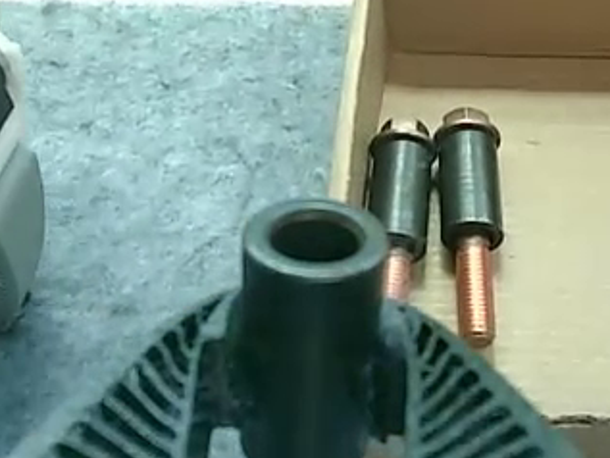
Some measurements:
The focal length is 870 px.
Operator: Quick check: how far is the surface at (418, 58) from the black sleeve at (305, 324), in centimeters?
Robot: I get 21.2cm.
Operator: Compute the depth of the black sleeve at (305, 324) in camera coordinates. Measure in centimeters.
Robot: The black sleeve at (305, 324) sits about 10.3cm away.
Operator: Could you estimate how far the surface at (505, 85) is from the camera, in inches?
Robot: 11.4in.
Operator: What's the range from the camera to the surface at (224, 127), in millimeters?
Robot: 290mm, roughly.
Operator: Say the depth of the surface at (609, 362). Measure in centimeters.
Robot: Depth: 23.1cm.
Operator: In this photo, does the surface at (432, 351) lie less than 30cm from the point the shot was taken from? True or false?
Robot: True
